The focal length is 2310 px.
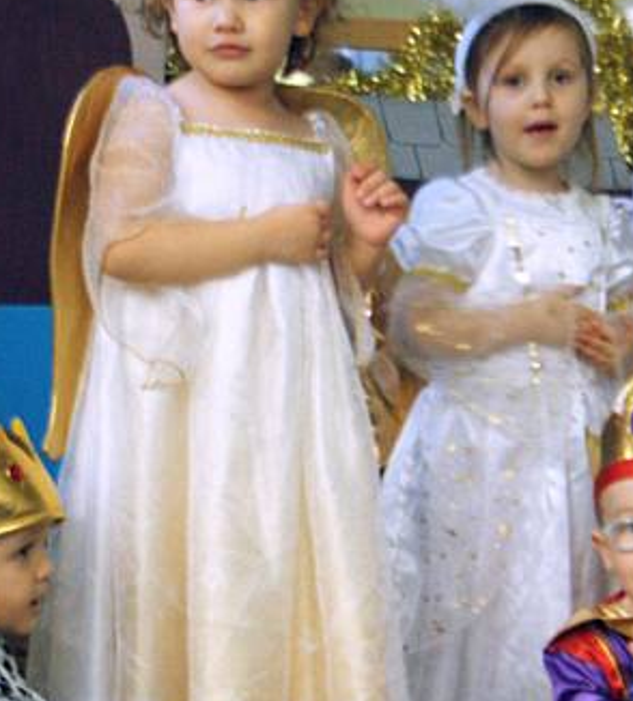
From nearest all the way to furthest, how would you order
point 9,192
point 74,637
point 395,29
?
1. point 74,637
2. point 9,192
3. point 395,29

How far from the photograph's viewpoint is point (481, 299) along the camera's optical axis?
3024 millimetres

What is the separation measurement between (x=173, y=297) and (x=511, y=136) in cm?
63

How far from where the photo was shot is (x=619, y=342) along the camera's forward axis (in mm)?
3053

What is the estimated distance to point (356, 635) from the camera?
8.75 feet

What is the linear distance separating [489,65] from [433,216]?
22cm

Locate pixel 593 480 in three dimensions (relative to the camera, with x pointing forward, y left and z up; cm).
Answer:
(300, -36, -17)

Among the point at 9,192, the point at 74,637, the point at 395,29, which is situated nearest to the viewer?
the point at 74,637

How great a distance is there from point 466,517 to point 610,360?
0.93 ft

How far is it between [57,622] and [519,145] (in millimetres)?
909

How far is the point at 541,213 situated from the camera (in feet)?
10.1

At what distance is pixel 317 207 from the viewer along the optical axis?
2.69 meters

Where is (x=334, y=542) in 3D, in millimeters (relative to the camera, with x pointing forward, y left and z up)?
(2674, -21, -223)

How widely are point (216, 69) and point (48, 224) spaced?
765mm

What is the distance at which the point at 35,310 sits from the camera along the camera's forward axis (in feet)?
10.8

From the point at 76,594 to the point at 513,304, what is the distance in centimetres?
72

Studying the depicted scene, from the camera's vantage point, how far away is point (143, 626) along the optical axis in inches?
103

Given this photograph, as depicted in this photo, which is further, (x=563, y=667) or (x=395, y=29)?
(x=395, y=29)

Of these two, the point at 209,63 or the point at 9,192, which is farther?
the point at 9,192

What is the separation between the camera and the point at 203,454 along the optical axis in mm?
2650

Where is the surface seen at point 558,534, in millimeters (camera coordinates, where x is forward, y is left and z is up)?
(2984, -314, -239)

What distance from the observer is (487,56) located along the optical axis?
3111 mm

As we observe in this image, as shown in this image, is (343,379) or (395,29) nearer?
(343,379)
